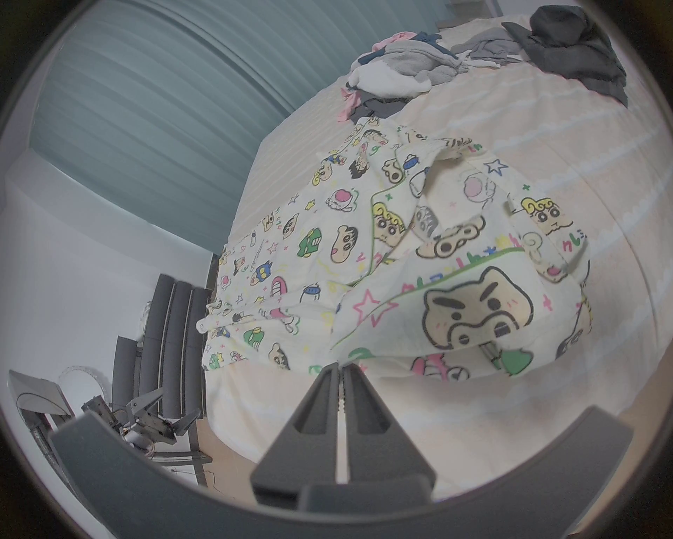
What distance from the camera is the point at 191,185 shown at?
1215 millimetres

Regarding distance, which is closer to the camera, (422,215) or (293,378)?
(422,215)

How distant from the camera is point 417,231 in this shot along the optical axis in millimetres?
172

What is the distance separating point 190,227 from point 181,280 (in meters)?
0.53

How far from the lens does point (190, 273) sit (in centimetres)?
154.7

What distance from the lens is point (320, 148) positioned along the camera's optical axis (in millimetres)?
391

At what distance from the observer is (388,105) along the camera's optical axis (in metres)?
0.29

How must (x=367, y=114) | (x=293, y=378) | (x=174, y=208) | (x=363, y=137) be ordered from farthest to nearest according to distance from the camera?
1. (x=174, y=208)
2. (x=367, y=114)
3. (x=363, y=137)
4. (x=293, y=378)

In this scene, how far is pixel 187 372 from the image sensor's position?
1.10m

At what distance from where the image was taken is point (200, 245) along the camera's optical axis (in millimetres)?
1752

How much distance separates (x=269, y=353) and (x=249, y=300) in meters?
0.12

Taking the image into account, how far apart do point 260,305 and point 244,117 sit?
1.42m

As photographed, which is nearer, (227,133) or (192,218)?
(227,133)

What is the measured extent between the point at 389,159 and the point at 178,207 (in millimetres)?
1941

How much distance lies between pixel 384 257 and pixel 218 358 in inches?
13.32

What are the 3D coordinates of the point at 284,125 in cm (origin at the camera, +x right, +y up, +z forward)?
(-29.0, 80.3, 82.5)

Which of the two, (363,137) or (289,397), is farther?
(363,137)

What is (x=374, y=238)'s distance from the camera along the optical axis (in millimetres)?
174

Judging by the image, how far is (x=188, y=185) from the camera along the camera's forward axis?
3.925ft

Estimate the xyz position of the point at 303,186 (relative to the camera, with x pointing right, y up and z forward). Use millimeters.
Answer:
(-69, 173, 355)

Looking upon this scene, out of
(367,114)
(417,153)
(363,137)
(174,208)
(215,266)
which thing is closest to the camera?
(417,153)

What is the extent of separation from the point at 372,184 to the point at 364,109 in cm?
27.2

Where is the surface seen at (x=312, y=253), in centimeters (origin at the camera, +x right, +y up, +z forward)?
(-3.2, 2.1, 24.4)
